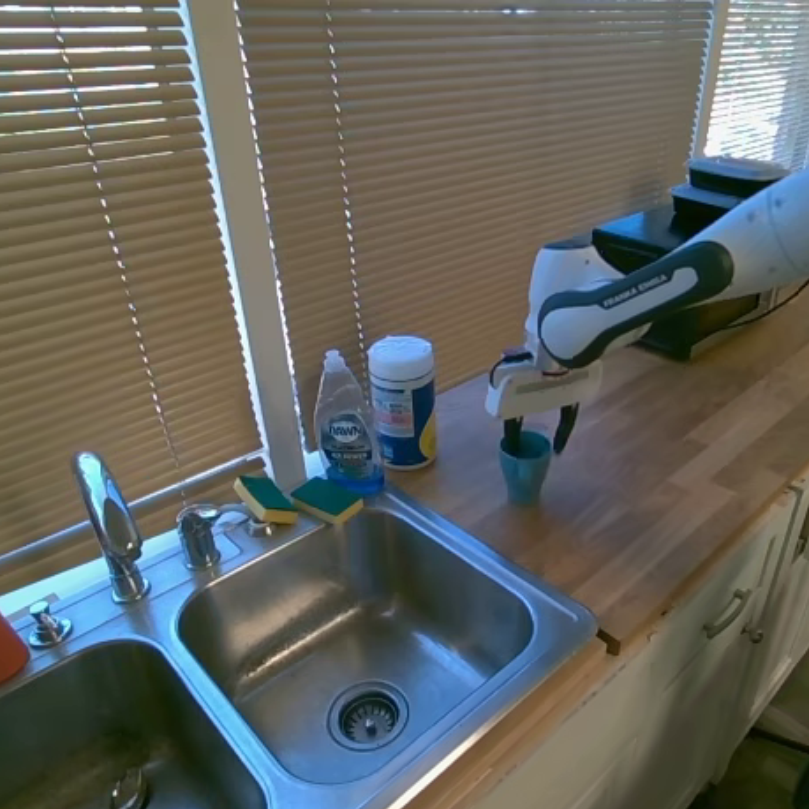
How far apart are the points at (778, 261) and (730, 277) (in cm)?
4.9
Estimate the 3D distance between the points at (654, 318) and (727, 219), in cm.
12.9
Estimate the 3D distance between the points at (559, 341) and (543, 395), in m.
0.198
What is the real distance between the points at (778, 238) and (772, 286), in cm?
6.2
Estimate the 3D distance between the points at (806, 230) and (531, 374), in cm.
41.9
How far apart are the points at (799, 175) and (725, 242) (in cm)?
9.6
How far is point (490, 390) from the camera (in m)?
1.037
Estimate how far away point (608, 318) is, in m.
0.839
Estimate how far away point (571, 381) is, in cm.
108.2
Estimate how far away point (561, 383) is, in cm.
107.3
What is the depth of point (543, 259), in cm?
96.6
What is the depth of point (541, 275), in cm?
97.1
